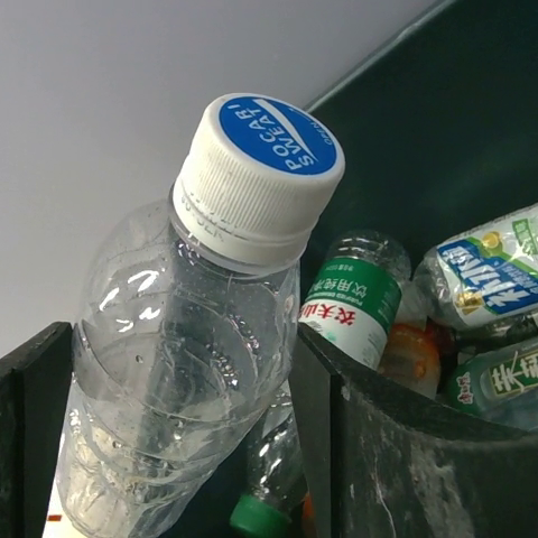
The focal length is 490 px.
fingertips—the bottle at 522,262 distance (millimeters)? Roughly is fine. Leave out the unit.
256
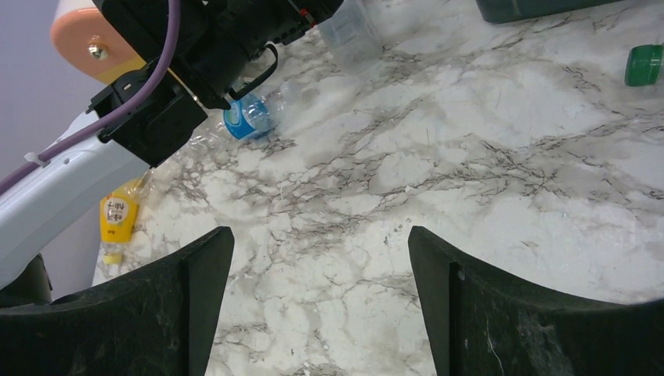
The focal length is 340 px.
fingertips—the bottle at 644,60 distance (millimeters)? Roughly is fine. Leave out the unit.
302
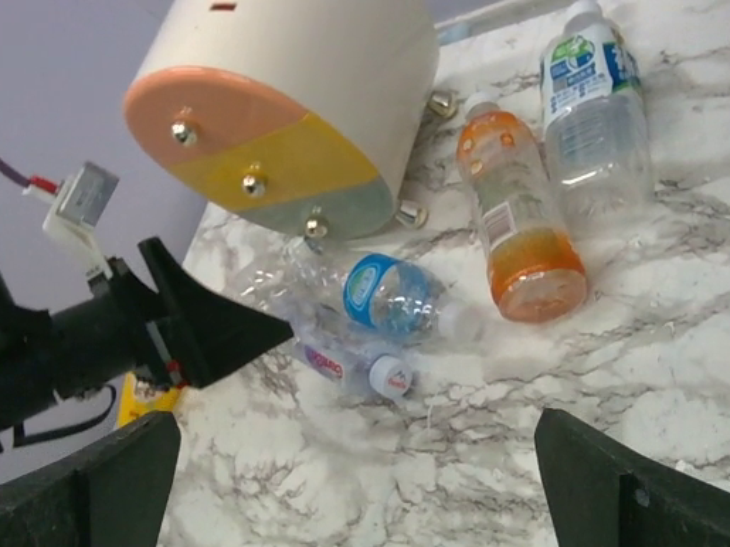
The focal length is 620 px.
fingertips—the bottle at 533,262 distance (millimeters)? Roughly is fine. Leave out the unit.
285
